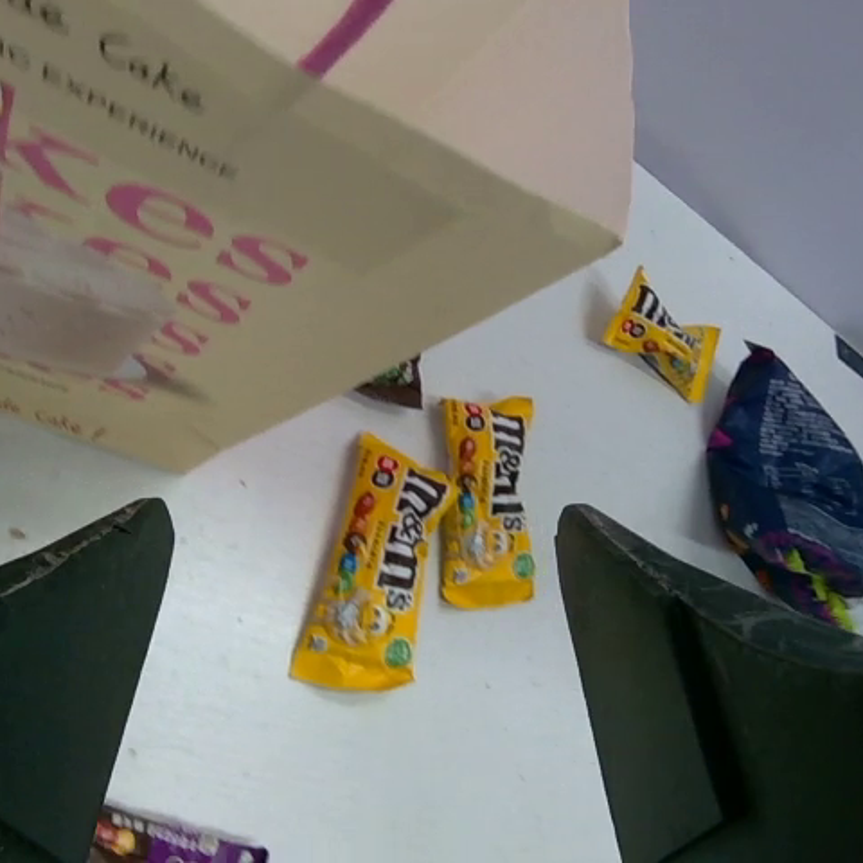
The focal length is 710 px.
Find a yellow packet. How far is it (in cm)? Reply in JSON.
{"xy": [356, 646], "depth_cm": 35.3}
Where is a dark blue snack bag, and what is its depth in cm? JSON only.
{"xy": [788, 475], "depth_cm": 57.0}
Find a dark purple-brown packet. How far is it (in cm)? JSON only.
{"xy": [401, 385], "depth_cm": 41.7}
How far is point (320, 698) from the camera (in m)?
0.355
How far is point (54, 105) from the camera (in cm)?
12.5
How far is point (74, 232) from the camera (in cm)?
16.4
